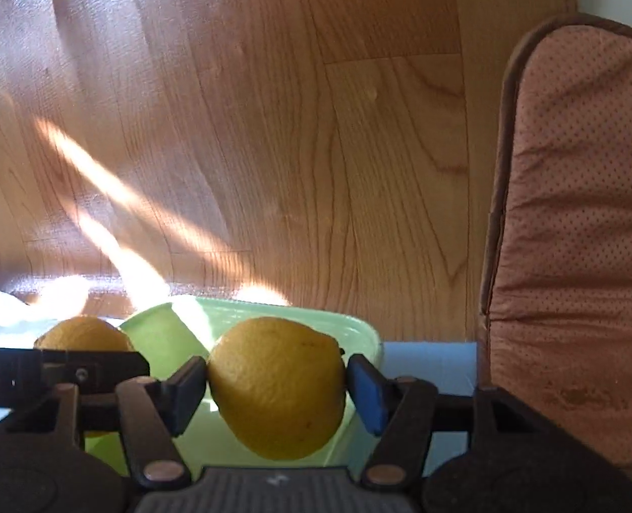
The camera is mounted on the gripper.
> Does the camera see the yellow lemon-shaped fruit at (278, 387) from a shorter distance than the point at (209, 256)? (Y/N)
Y
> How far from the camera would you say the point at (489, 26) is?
~18.5 cm
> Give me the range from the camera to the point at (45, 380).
~9.7 cm
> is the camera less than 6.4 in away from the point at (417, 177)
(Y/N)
N
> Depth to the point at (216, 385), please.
~11.8 cm
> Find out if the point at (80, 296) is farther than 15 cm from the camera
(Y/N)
Y
